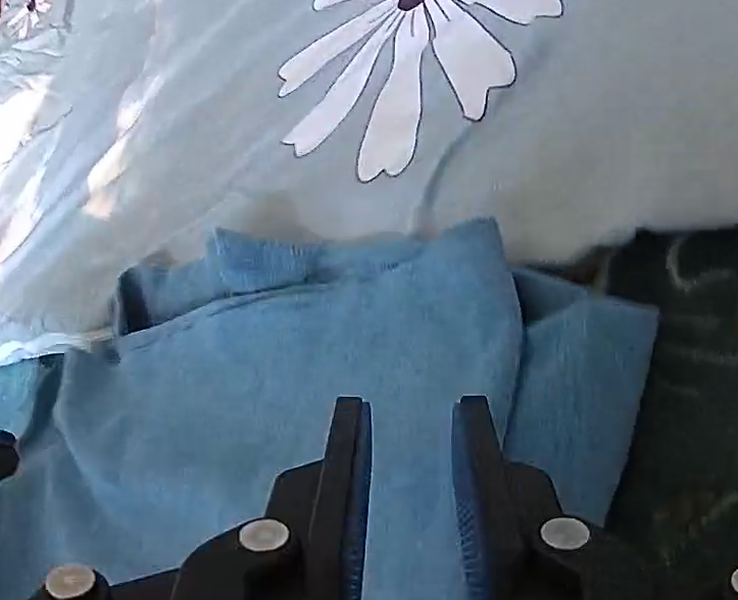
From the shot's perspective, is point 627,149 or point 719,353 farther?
point 627,149

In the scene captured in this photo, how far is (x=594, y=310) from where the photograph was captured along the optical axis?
151 mm

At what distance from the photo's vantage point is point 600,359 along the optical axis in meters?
0.15

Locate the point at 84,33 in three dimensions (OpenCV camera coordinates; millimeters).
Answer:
(-489, -440, 914)

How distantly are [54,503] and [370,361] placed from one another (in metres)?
0.19

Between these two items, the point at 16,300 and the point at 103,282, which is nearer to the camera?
the point at 103,282

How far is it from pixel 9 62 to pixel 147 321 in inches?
36.24

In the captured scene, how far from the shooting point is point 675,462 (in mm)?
138

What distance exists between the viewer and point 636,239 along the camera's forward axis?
0.17m

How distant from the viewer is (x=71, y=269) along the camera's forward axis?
41.8 cm

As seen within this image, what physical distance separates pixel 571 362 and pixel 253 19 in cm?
38.1

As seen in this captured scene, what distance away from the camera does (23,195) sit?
2.205ft

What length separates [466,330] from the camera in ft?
0.54

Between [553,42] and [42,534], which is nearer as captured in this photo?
[553,42]

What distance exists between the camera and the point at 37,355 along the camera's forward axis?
0.45 metres

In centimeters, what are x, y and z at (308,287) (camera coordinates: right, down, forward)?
(-2.1, -0.4, 21.8)

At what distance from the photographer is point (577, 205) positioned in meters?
0.17

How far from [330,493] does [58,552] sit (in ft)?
0.75

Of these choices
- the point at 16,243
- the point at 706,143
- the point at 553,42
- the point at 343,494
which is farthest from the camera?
the point at 16,243

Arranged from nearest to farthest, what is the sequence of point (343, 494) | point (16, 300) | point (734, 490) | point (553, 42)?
point (343, 494), point (734, 490), point (553, 42), point (16, 300)

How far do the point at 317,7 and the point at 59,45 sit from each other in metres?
0.80

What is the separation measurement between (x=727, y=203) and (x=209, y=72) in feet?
1.24

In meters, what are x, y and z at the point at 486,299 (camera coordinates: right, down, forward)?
(0.031, 0.000, 0.166)
